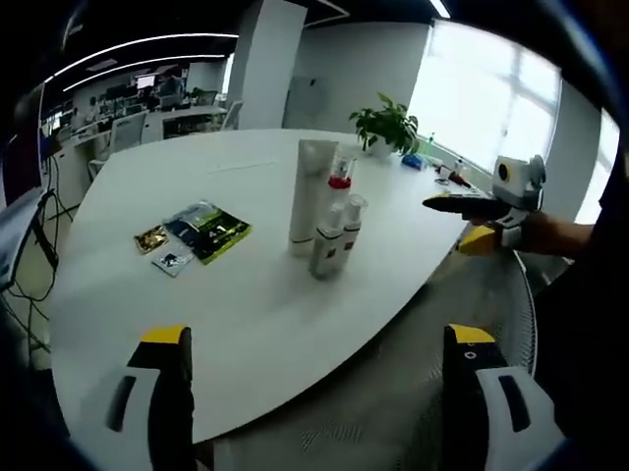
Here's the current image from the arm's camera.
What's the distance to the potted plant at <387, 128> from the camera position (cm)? 89.9 centimetres.
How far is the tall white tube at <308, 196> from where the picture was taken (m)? 0.273 metres.
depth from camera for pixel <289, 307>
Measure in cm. 26.1 centimetres.
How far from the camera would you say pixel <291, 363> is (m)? 0.202 metres.
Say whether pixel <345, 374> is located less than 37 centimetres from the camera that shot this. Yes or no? Yes.
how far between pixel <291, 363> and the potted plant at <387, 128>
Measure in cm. 104.6 centimetres.
